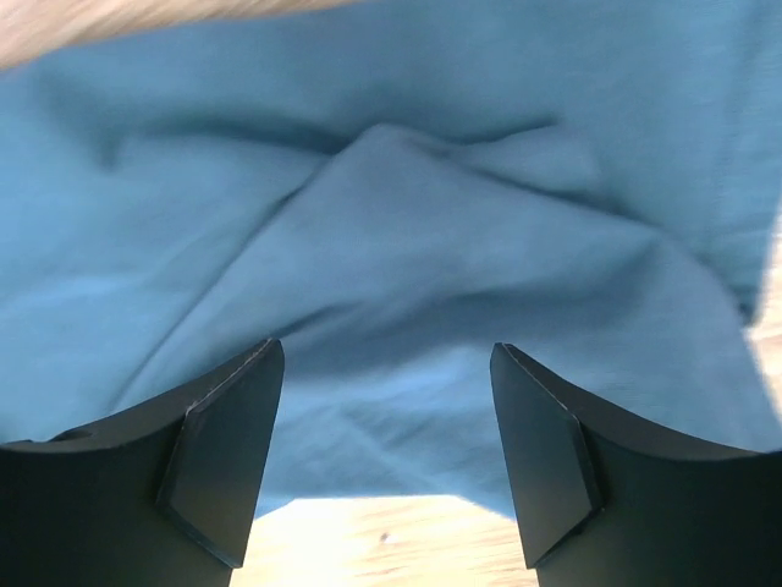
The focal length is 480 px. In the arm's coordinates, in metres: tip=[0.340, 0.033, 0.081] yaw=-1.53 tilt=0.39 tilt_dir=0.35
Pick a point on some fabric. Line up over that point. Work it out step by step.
Fabric: at (392, 186)
Where the gripper would land: (404, 262)
Gap right in the image ≈ -0.006 m
Gap up in the image ≈ 0.033 m
Image right, in the arm's axes = (cos(yaw), sin(yaw)) = (cos(-1.53), sin(-1.53)) = (0.041, -0.999)
Image up, in the arm's axes = (-sin(yaw), cos(yaw)) = (0.999, 0.041)
Move = gap right × image right + gap up × image up = -0.006 × (0.041, -0.999) + 0.033 × (0.999, 0.041) = (0.033, 0.007) m
Goal = tip + move = (0.340, 0.033) + (0.033, 0.007) = (0.373, 0.040) m
Distance to move = √(0.033² + 0.007²) = 0.034 m
Lined up before the move (within 0.02 m)? 0.034 ≥ 0.02, so no
